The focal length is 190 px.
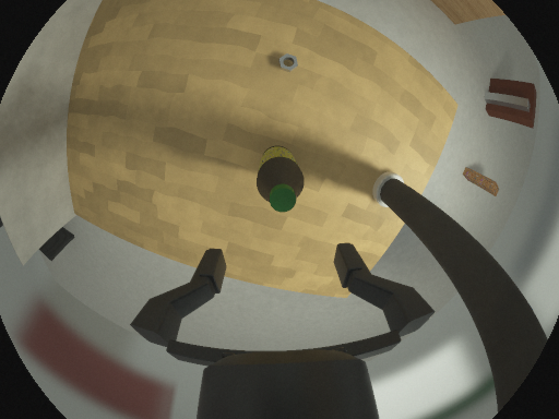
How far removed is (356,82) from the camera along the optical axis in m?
0.300

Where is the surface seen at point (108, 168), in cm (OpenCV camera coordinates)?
(-46.9, -11.2, 34.8)

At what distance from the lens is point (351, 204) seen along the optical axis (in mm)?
433

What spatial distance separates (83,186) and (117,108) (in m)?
0.306

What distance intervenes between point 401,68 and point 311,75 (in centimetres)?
22.7

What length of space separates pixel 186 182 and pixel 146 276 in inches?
72.56

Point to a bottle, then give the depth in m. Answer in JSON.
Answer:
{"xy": [280, 176], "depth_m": 0.226}

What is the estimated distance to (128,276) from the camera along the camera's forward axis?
5.125 feet

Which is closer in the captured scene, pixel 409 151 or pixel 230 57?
pixel 230 57

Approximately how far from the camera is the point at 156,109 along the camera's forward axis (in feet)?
0.993

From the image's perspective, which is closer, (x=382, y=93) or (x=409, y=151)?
(x=382, y=93)

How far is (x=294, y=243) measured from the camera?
0.480m

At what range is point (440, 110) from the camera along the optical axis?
0.313 m

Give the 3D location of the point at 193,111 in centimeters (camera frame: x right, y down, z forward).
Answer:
(-17.6, -20.0, 31.7)

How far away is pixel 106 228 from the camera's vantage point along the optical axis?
436mm

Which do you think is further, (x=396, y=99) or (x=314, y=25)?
(x=396, y=99)

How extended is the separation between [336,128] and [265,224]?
0.273 metres

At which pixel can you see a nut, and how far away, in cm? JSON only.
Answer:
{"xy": [288, 58], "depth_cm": 27.1}

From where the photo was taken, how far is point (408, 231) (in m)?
1.404
